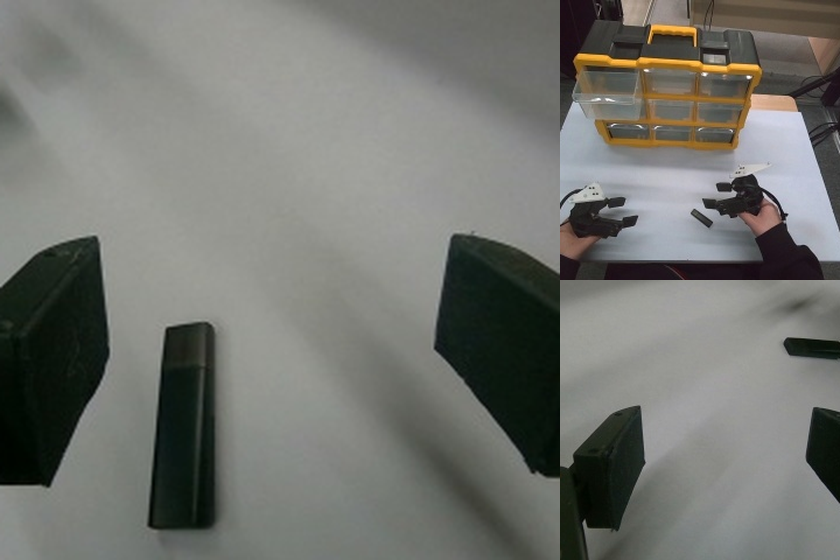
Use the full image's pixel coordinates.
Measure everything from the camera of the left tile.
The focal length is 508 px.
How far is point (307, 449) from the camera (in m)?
0.138
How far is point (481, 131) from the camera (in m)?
0.165
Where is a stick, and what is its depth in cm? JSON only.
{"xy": [183, 425], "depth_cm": 14.7}
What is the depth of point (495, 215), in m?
0.150
